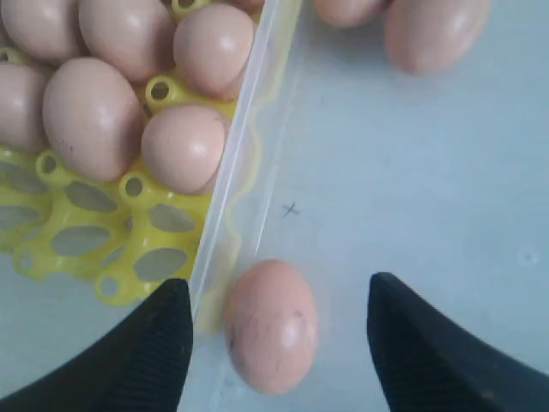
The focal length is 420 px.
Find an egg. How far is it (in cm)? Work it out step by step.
Location: (273, 326)
Opposite edges: (262, 261), (282, 393)
Size in the image = sqrt((282 - 262)^2 + (393 - 261)^2) = 134 px
Physical size: about 5.6 cm
Depth = focal length * physical size / size in the image = 420 * 5.6 / 134 = 17.6 cm
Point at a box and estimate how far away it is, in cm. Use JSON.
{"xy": [250, 129], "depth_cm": 19.3}
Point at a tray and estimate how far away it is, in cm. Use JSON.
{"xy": [51, 249], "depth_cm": 21.1}
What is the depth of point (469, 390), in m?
0.065
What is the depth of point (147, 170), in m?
0.195
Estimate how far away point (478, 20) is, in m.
0.178
